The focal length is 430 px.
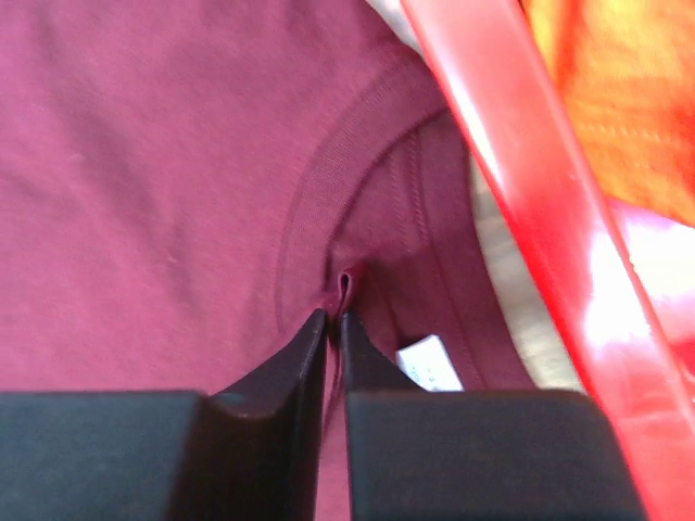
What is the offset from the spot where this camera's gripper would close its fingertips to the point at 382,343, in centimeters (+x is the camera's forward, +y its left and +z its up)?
(1.1, -1.8, -1.1)

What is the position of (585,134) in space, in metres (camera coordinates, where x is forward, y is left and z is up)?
(0.102, -0.057, 0.031)

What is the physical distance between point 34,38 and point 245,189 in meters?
0.113

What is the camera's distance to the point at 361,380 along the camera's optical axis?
8.6 cm

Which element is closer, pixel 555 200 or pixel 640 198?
pixel 555 200

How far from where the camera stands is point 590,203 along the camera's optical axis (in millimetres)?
61

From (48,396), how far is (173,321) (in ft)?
0.563

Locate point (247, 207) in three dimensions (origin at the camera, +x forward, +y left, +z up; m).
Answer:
(0.166, 0.040, 0.021)

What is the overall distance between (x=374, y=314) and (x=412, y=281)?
0.019 metres

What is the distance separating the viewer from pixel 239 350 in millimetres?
189

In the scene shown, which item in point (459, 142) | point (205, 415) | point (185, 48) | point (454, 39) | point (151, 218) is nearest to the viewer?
point (205, 415)

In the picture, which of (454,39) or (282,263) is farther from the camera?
(282,263)

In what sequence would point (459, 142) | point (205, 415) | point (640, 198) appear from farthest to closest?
point (459, 142), point (640, 198), point (205, 415)

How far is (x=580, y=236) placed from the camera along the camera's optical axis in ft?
0.205

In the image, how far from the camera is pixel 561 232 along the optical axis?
0.063 metres

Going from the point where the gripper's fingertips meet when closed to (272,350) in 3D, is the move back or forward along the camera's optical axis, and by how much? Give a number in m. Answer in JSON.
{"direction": "forward", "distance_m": 0.032}

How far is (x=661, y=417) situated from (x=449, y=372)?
94 mm

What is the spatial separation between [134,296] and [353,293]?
112 mm

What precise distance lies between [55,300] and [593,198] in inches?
9.64

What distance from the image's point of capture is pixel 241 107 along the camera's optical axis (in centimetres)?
15.6

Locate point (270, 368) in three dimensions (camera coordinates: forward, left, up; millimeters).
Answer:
(93, 17, -23)

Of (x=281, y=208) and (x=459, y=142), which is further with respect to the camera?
(x=281, y=208)

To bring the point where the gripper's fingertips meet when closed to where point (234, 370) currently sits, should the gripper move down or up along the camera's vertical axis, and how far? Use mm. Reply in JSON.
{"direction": "down", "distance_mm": 30}

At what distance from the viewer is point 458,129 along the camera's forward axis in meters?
0.135

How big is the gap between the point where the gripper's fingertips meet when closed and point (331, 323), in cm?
0.8

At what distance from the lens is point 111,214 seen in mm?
190

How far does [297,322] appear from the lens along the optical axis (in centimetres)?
16.9
